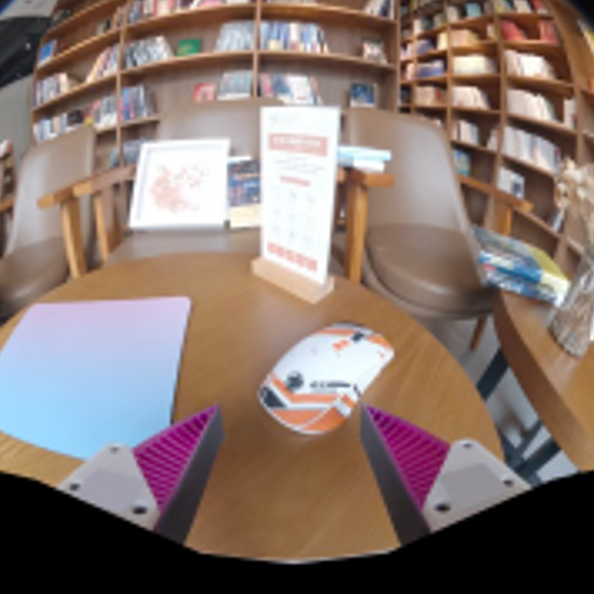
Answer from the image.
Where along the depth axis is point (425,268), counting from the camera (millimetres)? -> Its depth is about 636 millimetres.
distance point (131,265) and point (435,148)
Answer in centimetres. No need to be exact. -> Around 102 centimetres.
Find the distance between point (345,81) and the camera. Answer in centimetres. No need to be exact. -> It's roughly 156 centimetres from the lens.
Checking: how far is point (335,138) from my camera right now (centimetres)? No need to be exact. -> Somewhere near 24 centimetres.
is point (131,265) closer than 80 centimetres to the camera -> Yep.
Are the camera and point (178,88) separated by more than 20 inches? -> Yep.
